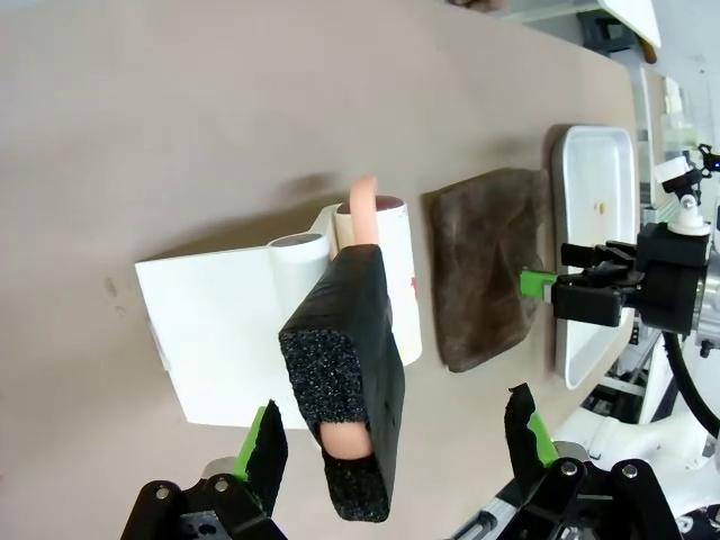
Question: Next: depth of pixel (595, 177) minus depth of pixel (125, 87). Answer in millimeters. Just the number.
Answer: 351

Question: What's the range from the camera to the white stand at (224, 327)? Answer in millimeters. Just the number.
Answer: 198

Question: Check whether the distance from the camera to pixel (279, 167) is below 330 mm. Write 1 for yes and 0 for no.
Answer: 1

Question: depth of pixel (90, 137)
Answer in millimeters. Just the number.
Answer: 173

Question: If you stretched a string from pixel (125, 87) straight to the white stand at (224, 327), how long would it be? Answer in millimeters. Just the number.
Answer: 142

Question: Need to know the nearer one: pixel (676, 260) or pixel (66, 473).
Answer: pixel (66, 473)

